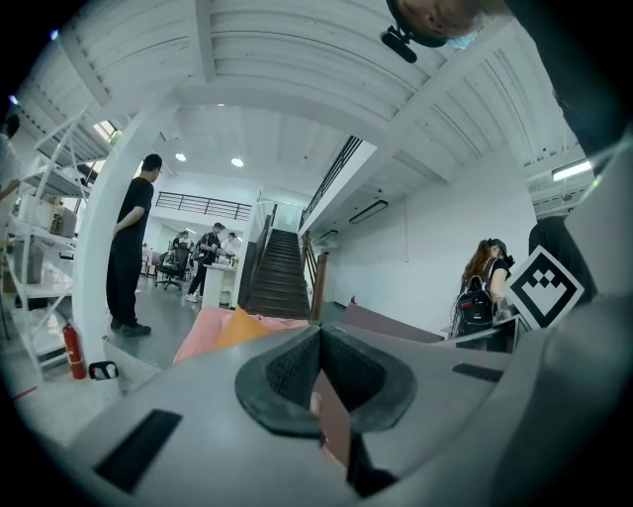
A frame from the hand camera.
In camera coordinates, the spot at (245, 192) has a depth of 6.06 meters.
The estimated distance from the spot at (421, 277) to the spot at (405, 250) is 0.61 meters.
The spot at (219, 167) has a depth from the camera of 5.34 meters.
